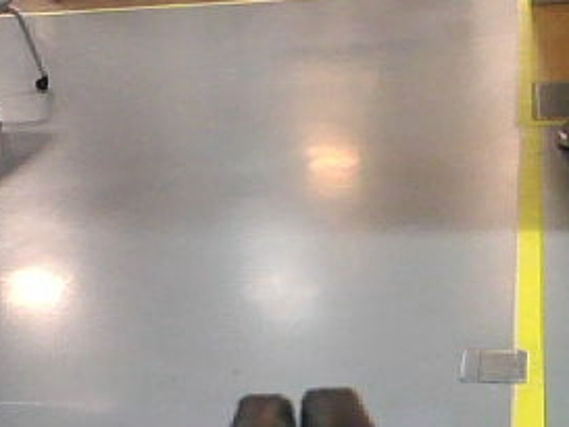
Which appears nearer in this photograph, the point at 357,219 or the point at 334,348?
the point at 334,348

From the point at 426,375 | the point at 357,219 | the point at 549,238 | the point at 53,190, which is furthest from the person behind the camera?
the point at 53,190

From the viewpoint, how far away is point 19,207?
10.009 feet

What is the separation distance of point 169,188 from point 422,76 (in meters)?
1.298

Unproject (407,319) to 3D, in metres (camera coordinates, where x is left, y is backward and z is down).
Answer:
(-0.254, -2.124, 0.221)

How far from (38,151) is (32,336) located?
56.67 inches

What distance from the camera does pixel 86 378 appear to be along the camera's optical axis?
80.83 inches

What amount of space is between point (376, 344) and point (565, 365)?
369 mm

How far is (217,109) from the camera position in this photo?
3810 millimetres

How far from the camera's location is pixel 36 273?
257.7 centimetres

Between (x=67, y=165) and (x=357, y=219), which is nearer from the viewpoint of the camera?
(x=357, y=219)

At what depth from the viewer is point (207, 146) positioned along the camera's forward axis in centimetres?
340.3

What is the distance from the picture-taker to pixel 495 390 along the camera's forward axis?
1.838 m

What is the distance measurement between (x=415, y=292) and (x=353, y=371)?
34.6cm

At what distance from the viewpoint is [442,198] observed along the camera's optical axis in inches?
106.95

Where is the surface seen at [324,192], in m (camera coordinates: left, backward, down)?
(-0.111, -2.872, -0.057)

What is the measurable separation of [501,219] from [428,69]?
153.8 centimetres

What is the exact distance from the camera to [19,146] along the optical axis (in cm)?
365.5

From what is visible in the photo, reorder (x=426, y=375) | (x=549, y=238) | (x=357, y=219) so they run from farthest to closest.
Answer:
(x=357, y=219)
(x=549, y=238)
(x=426, y=375)

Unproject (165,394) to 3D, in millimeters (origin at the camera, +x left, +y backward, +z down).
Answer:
(225, -1957, 345)

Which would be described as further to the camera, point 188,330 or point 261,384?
point 188,330

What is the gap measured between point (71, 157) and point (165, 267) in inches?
42.27

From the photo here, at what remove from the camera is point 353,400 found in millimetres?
117
